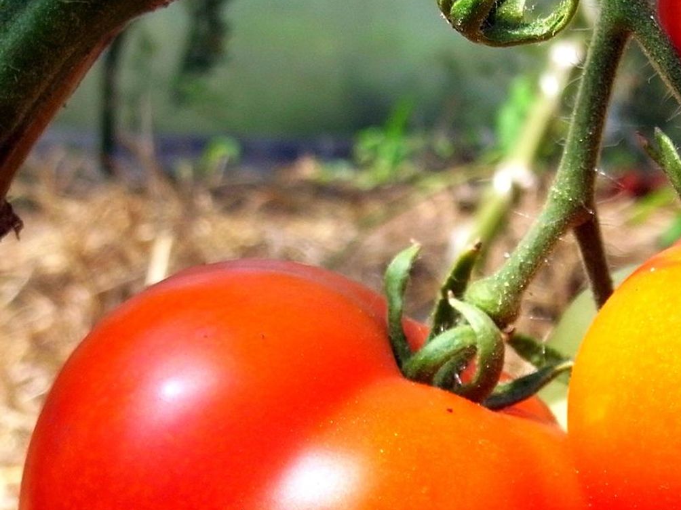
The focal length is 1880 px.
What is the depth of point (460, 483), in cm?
24.7
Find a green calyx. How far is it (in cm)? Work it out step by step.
Position in the image: (461, 340)
Edge pixels: (384, 279), (532, 395)
Size in the image = sqrt((532 - 384)^2 + (395 - 279)^2) = 188 px
True size ≈ 2.7 cm
Depth = focal length * true size / size in the image = 1880 * 2.7 / 188 = 27.0 cm
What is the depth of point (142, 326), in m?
0.260
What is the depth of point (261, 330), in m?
0.256
